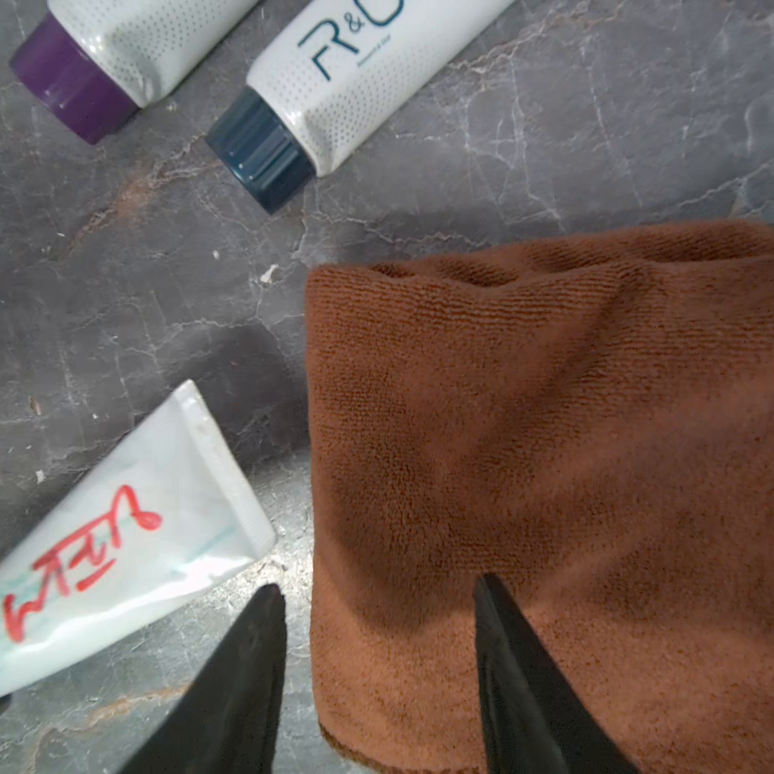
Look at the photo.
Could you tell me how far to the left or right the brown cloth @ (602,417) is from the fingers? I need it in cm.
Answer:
5.8 cm to the right
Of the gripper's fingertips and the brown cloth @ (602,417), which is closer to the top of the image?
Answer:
the brown cloth @ (602,417)
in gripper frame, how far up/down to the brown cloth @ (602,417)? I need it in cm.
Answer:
2.9 cm up
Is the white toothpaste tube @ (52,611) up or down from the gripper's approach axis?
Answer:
down
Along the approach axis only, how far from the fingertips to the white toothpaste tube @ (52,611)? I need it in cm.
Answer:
2.1 cm
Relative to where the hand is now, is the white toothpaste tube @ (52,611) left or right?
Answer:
left
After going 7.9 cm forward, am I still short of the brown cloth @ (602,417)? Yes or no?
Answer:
no
